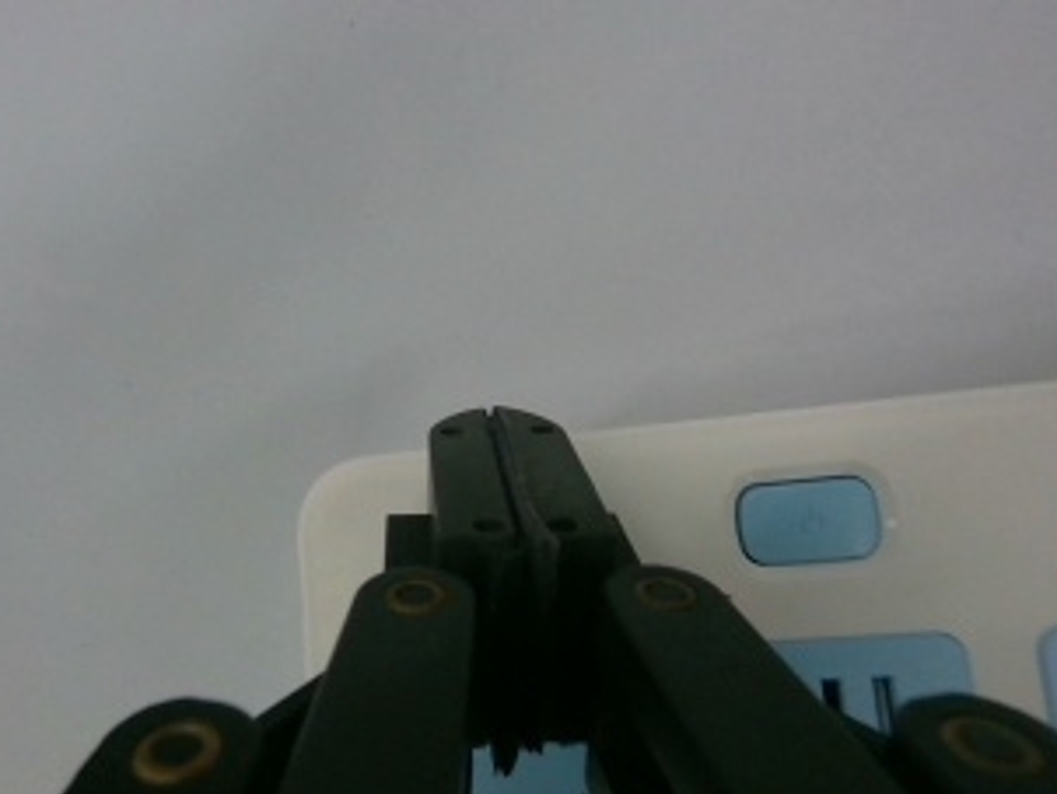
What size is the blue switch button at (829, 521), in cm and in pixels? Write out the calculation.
Real size ≈ 1.9 cm
Endpoints: (736, 521), (880, 521)
Size in the image = 880 - 736 = 144 px
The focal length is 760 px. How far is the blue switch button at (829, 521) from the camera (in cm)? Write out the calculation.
Depth = focal length * real size / size in the image = 760 * 1.9 / 144 = 10.0 cm
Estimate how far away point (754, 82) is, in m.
0.141
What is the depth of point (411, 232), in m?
0.151
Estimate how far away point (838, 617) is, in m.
0.103
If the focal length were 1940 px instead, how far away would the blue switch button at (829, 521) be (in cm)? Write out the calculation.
Depth = focal length * real size / size in the image = 1940 * 1.9 / 144 = 25.6 cm
